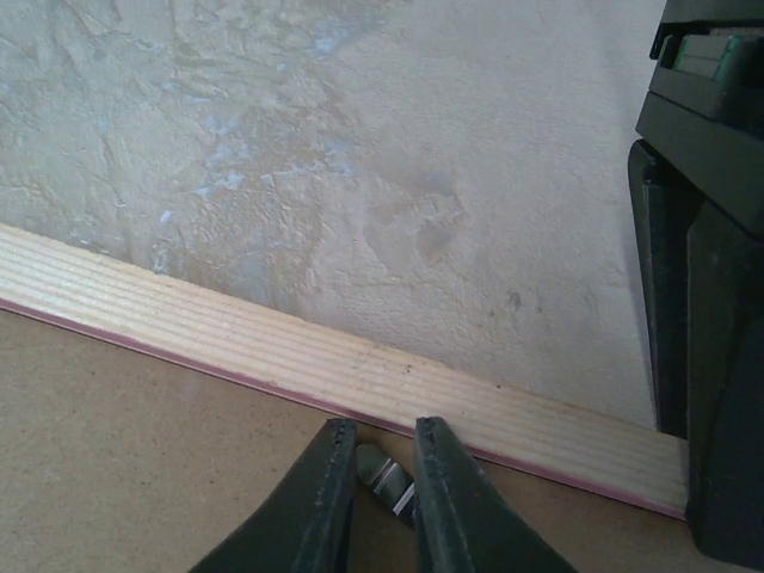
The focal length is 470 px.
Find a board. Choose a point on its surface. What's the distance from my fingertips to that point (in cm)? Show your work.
Where the fingertips would meet: at (385, 446), depth ≈ 9.6 cm
Board: at (176, 321), depth ≈ 10.8 cm
Forward = object depth - fingertip depth = 10.8 - 9.6 = 1.2 cm
Right of the fingertips ≈ -4.9 cm
Down from the fingertips ≈ -2.4 cm
Distance = √(forward² + right² + down²) = √(1.2² + (-4.9)² + (-2.4)²) = 5.6 cm
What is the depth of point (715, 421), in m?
0.071
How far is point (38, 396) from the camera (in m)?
0.101
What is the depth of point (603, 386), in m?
0.126
